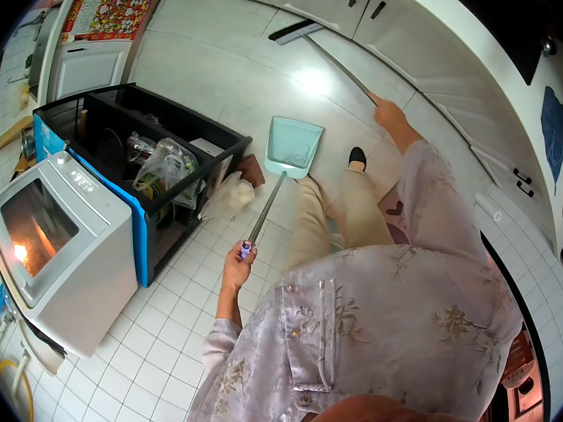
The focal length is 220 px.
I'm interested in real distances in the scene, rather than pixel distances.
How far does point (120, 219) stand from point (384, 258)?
0.555 metres

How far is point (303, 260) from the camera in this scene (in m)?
0.702

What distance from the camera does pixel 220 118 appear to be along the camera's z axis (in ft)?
3.575

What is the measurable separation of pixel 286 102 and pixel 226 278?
0.918 metres

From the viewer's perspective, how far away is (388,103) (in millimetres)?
466

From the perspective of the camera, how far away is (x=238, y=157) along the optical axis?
1.128 meters

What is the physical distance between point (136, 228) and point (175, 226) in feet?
1.638

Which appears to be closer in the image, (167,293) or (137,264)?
(137,264)

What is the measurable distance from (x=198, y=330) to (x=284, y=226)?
864 mm

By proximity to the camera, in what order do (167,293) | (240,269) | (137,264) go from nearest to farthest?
(240,269) → (137,264) → (167,293)

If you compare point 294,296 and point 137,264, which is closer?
point 294,296

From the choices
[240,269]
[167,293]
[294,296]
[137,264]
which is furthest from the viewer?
[167,293]

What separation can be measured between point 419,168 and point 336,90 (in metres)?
0.831

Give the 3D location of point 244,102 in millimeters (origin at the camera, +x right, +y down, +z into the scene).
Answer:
(-196, -573, 1025)

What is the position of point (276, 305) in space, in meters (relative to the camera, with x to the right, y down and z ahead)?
(-0.007, 0.127, 0.273)

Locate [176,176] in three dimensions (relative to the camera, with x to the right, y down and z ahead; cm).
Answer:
(-36.4, -12.3, 68.2)

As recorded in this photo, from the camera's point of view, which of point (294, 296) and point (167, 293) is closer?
point (294, 296)

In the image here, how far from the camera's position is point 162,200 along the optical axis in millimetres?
531

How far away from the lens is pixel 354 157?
106.2 cm

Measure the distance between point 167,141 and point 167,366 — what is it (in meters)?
0.815

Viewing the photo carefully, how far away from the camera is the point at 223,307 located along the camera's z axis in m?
0.422

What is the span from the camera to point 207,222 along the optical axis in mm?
1115

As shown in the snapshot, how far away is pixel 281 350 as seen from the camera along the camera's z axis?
220 mm
